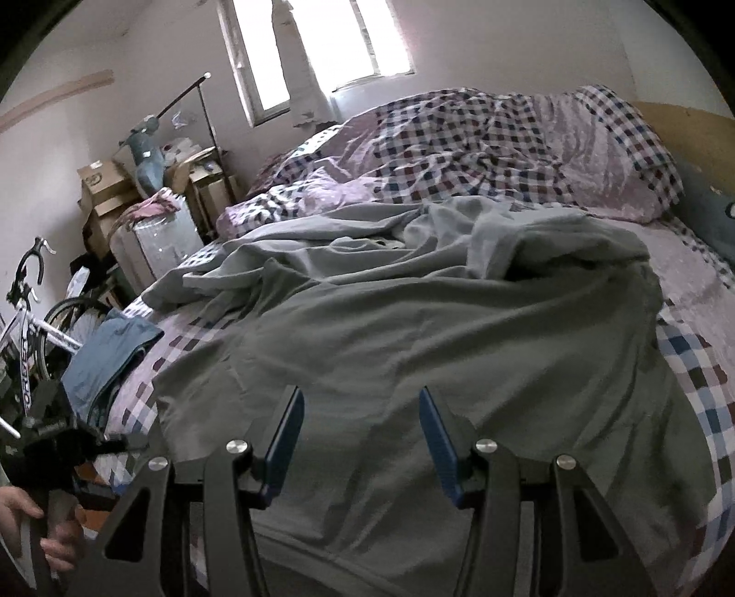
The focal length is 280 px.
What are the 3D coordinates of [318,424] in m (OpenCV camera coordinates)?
(-0.032, 0.076, 0.191)

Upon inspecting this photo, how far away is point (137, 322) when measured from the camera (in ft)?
1.33

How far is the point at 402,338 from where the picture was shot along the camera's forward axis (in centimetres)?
23.4

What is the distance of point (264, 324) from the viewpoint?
30.9 centimetres

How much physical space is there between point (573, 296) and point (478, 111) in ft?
2.76

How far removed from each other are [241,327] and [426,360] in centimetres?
23.1

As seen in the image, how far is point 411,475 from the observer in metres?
0.14

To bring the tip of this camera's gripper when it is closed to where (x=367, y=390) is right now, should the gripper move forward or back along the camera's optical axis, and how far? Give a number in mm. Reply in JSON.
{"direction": "forward", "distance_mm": 74}

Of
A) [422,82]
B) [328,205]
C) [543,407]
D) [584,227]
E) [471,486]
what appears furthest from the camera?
[422,82]

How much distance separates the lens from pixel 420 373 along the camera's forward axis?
0.657ft

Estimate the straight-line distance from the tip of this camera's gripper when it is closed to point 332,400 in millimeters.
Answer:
84

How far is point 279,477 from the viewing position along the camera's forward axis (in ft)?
0.25

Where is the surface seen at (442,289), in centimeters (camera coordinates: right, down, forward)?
(7.5, -2.8, 26.1)

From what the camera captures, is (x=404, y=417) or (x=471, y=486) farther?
(x=404, y=417)

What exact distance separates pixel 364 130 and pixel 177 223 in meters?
1.03

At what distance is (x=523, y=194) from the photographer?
563 millimetres

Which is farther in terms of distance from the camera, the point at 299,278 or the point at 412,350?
the point at 299,278

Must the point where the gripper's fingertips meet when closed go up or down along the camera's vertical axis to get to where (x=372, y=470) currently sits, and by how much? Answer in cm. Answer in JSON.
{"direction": "down", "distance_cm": 5.5}

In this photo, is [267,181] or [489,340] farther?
[267,181]

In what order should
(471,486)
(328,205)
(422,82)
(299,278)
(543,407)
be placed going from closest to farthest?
(471,486)
(543,407)
(299,278)
(328,205)
(422,82)

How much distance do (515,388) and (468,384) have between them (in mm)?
33

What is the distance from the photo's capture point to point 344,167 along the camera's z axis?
815mm

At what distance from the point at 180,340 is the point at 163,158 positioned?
5.221 feet

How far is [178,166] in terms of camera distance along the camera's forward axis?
3.792ft

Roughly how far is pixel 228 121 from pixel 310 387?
1791mm

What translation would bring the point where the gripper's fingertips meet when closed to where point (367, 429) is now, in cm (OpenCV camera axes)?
(0.2, 3.6, 4.6)

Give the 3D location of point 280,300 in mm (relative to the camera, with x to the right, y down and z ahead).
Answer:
(-108, -24, 361)
